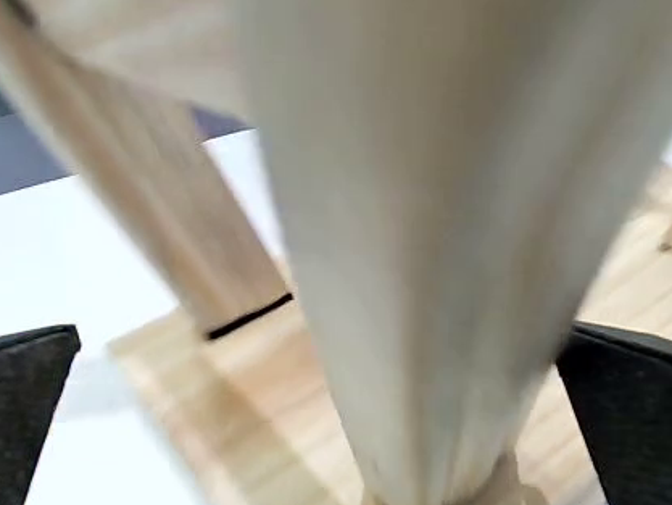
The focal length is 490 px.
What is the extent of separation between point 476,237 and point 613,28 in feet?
0.069

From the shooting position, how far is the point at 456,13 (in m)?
0.039

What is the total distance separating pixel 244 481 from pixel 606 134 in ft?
0.336

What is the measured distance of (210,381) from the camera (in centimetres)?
15.4

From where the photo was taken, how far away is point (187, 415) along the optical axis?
5.58 inches

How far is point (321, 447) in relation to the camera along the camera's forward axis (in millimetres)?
114

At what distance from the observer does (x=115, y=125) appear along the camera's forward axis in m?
0.129

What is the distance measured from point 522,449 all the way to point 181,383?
10.7 centimetres

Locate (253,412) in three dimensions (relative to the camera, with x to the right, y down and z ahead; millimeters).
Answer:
(-23, 45, 132)

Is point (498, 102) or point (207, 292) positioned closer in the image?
point (498, 102)

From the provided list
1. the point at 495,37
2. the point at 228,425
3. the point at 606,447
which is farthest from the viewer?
the point at 228,425

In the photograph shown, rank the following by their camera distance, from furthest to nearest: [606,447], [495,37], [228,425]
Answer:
[228,425] → [606,447] → [495,37]

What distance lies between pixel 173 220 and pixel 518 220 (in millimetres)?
118

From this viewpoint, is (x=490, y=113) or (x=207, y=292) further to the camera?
(x=207, y=292)

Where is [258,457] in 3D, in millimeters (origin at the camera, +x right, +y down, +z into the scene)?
(-20, 51, 117)

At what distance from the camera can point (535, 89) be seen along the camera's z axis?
4.3 cm

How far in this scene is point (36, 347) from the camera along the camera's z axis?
83 mm

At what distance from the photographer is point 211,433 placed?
0.130 metres

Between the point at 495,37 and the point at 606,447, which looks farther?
the point at 606,447

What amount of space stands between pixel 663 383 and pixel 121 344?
148 mm

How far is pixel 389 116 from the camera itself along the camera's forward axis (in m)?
0.045

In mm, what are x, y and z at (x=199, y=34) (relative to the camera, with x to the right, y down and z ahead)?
(-18, -29, 72)

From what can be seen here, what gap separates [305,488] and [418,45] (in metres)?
0.095
